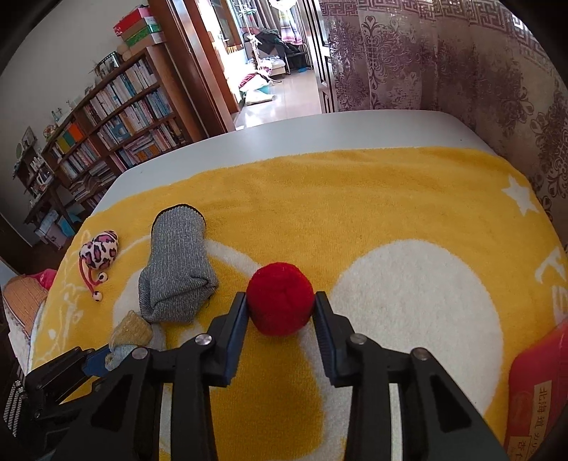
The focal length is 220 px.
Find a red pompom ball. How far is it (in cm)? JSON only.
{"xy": [279, 292], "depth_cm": 10.7}
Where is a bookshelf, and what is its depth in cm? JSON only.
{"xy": [137, 116], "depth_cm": 107.0}
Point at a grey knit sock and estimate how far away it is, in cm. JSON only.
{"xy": [178, 279], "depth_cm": 12.6}
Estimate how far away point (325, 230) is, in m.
0.17
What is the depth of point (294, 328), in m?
0.11
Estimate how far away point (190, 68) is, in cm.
98.9
